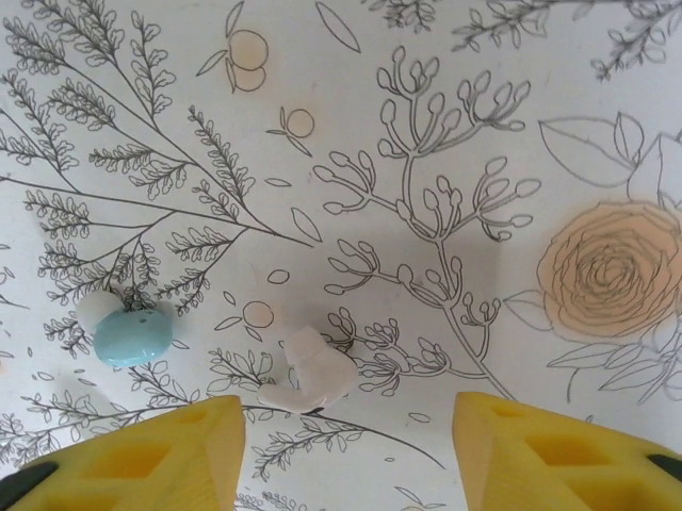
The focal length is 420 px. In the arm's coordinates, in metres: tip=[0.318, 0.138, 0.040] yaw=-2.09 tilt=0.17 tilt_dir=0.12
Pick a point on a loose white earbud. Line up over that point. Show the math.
Loose white earbud: at (309, 383)
Where the gripper would land: (357, 346)
Gap right in the picture ~ -0.014 m
Gap up in the picture ~ -0.008 m
Picture right, in the arm's axes = (cos(yaw), sin(yaw)) = (cos(-2.09), sin(-2.09)) = (-0.496, -0.868)
Picture up, in the arm's axes = (-sin(yaw), cos(yaw)) = (0.868, -0.496)
Move = gap right * picture right + gap up * picture up = -0.014 * (-0.496, -0.868) + (-0.008) * (0.868, -0.496) = (0.000, 0.016) m
Target = tip + move = (0.318, 0.138) + (0.000, 0.016) = (0.318, 0.154) m
Distance to move = sqrt(0.000**2 + 0.016**2) = 0.016 m
Lined up to begin with (within 0.02 m)? 0.016 < 0.02, so yes
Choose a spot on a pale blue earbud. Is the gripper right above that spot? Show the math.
Pale blue earbud: at (130, 332)
Where the gripper would land: (357, 346)
Gap right in the picture ~ -0.061 m
Gap up in the picture ~ 0.010 m
Picture right, in the arm's axes = (cos(yaw), sin(yaw)) = (cos(-2.09), sin(-2.09)) = (-0.496, -0.868)
Picture up, in the arm's axes = (-sin(yaw), cos(yaw)) = (0.868, -0.496)
Move = gap right * picture right + gap up * picture up = -0.061 * (-0.496, -0.868) + 0.010 * (0.868, -0.496) = (0.039, 0.048) m
Target = tip + move = (0.318, 0.138) + (0.039, 0.048) = (0.357, 0.186) m
Distance to move = sqrt(0.039**2 + 0.048**2) = 0.062 m
Lined up (within 0.02 m)? 0.062 >= 0.02, so no
